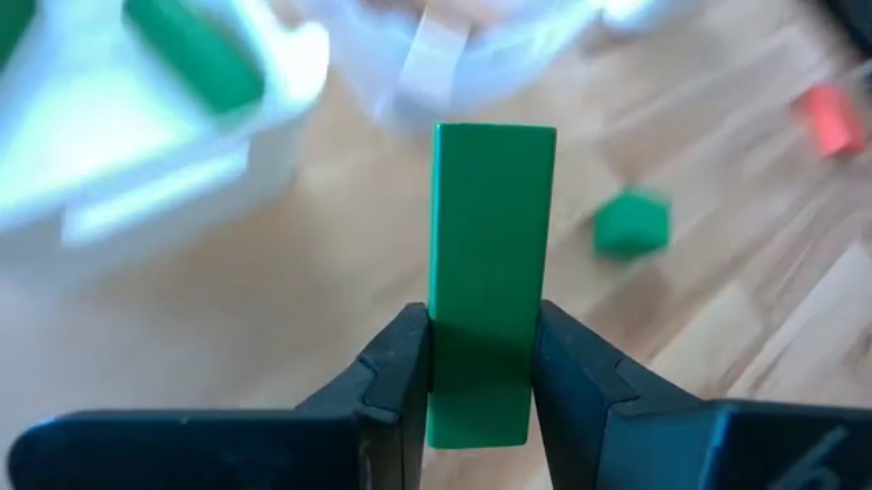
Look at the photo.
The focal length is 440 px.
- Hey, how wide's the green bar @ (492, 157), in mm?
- 23 millimeters
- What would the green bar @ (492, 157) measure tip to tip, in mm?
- 70 millimeters
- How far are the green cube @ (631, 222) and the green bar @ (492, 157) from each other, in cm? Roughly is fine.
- 18 centimeters
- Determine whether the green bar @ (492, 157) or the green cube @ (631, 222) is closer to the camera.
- the green bar
